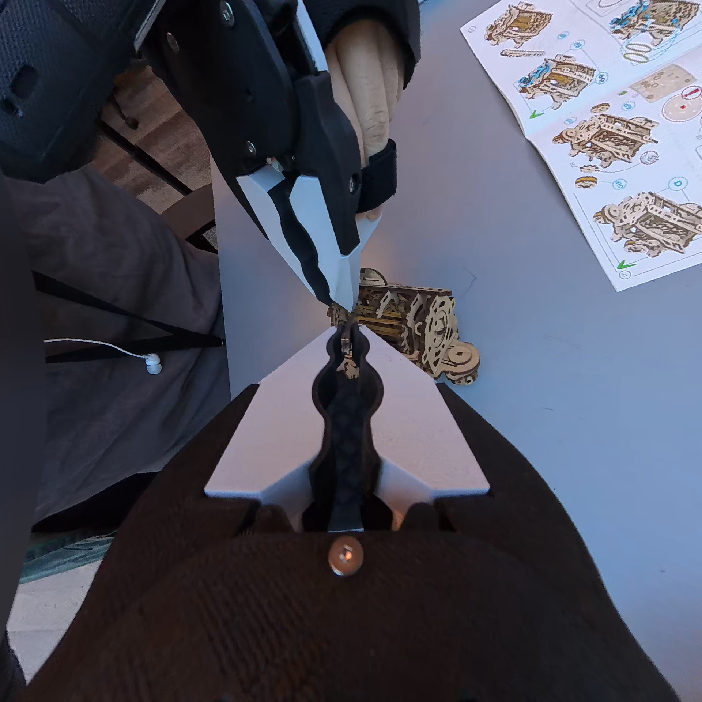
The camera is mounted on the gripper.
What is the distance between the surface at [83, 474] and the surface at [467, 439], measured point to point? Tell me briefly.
They're about 33.0 cm apart.
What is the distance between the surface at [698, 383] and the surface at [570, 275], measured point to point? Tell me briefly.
They're about 10.0 cm apart.
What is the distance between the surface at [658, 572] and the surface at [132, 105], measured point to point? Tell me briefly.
They're about 307.9 cm apart.
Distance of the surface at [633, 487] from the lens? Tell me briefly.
Looks like 18.6 cm.
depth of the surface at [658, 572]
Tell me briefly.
Somewhere near 17.5 cm.
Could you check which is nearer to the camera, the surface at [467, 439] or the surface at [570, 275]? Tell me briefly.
The surface at [467, 439].
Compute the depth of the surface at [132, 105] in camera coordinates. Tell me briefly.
It's about 201.7 cm away.
